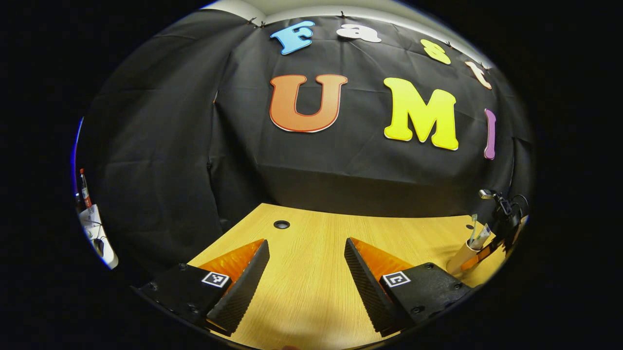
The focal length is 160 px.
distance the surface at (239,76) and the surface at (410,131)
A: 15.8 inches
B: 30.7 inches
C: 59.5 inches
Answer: B
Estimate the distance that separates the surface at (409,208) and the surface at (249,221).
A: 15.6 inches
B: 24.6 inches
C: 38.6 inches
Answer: B
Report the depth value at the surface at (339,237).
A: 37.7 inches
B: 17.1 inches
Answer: B
